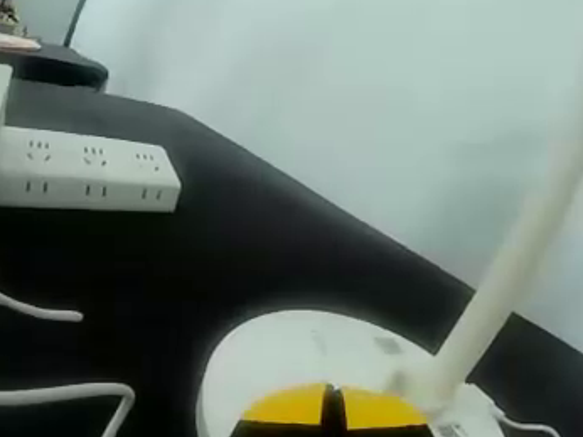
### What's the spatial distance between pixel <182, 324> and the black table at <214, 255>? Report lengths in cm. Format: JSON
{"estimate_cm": 8.1}

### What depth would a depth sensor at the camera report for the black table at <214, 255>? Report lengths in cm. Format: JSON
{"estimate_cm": 24.2}

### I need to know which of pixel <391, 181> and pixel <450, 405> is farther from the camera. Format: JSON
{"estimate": "pixel <391, 181>"}

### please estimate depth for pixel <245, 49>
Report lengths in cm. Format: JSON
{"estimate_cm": 68.3}

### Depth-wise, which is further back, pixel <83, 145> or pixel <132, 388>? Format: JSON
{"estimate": "pixel <83, 145>"}

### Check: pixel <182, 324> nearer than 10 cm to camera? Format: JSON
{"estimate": false}

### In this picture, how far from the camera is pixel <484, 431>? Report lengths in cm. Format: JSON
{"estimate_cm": 13.2}

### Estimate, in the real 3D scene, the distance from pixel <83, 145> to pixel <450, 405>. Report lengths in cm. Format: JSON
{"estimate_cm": 29.4}

